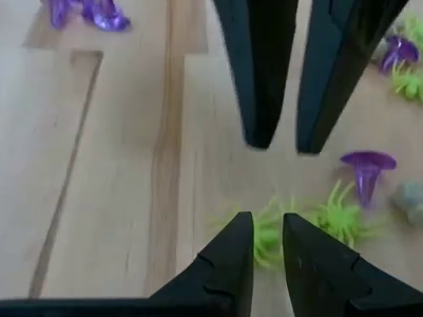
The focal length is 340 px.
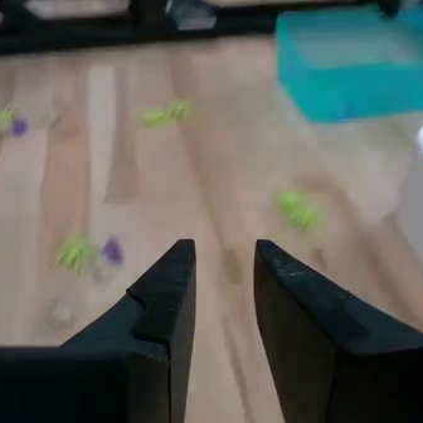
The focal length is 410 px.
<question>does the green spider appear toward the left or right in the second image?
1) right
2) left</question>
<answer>2</answer>
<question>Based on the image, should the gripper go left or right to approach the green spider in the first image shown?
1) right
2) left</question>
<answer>1</answer>
